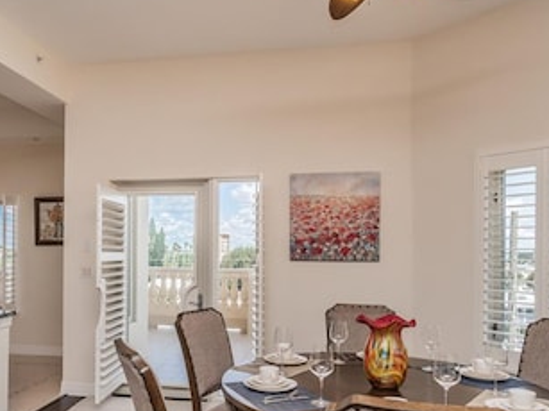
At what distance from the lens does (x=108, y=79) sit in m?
4.84

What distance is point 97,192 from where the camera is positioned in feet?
13.9

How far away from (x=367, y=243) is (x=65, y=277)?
290 centimetres

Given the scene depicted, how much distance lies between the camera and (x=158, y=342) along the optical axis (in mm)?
5901

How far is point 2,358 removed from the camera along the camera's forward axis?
3.51 m

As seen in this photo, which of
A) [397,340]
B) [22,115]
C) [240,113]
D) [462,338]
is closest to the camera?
[397,340]

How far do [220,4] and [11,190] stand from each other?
4.36 m

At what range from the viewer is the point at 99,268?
13.6ft

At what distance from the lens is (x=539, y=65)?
3.84 m

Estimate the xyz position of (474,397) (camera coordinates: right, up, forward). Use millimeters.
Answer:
(859, -843, 2139)

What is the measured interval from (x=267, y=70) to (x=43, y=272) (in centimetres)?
408

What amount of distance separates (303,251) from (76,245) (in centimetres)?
221

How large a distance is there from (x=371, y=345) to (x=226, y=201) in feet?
9.08

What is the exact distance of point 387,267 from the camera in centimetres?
444

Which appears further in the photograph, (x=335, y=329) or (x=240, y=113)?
(x=240, y=113)

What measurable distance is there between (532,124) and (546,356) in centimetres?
177

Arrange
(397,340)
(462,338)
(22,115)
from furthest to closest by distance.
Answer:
(22,115), (462,338), (397,340)

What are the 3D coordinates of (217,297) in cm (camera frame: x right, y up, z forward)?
(-57, -91, 467)

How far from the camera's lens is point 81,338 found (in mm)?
4523

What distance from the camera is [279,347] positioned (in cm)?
255

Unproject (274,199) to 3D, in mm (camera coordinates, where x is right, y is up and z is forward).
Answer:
(-22, 32, 4590)

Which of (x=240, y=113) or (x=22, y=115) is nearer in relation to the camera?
(x=240, y=113)

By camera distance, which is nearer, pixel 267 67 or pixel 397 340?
pixel 397 340
